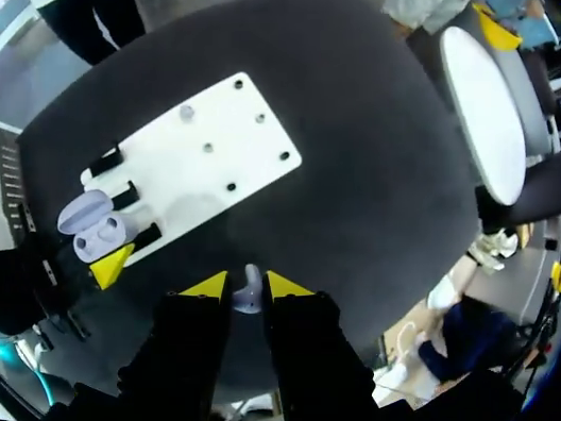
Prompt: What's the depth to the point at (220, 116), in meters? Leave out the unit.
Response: 0.274

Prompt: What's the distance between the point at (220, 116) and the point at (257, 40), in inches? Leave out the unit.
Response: 6.0

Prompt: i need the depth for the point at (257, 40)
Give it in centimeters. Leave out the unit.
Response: 28.2

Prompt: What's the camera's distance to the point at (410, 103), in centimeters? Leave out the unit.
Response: 33.0

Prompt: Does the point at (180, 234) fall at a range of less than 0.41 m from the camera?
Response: yes

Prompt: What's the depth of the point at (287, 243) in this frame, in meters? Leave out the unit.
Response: 0.301

